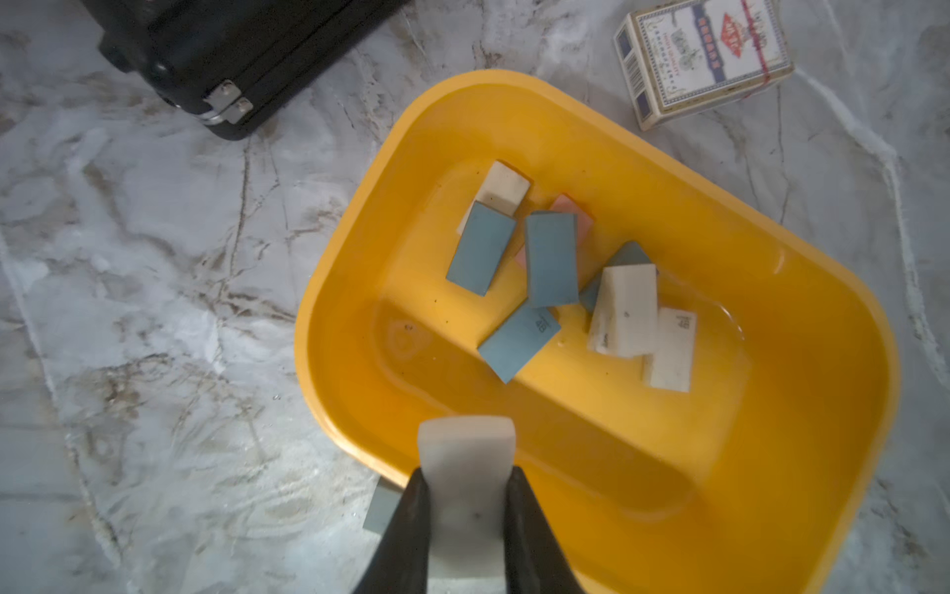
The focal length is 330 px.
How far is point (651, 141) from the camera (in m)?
0.21
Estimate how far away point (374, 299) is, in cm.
18.8
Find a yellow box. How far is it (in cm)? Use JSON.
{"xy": [704, 489], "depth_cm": 19.5}
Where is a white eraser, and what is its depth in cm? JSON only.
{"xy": [668, 366], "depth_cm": 19.1}
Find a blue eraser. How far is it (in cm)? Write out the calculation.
Location: (490, 227)
Endpoints: (462, 287), (496, 211)
Span in the image = √((496 - 462)² + (287 - 211)²) = 83 px
Real span ≈ 4.2 cm
Depth = focal length · real span / span in the image = 330 · 4.2 / 83 = 16.7 cm
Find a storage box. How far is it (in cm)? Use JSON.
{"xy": [700, 52], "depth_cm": 19.2}
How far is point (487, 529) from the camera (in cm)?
8.7
